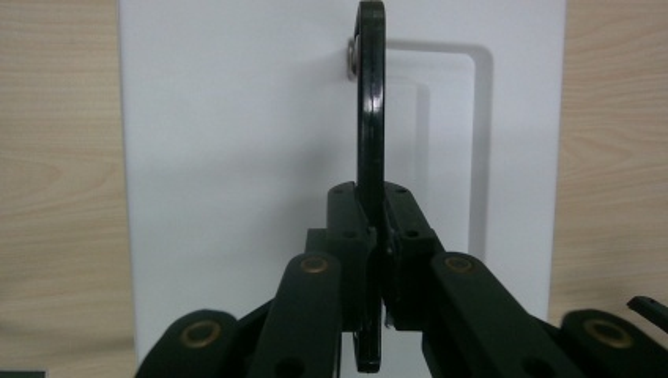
- distant one of point 115,238, point 213,159: point 115,238
- depth at point 60,73: 26.5 centimetres
- range point 372,180 to point 70,60: 29.3 centimetres
- camera-to-point 372,180 distance: 9.3 centimetres
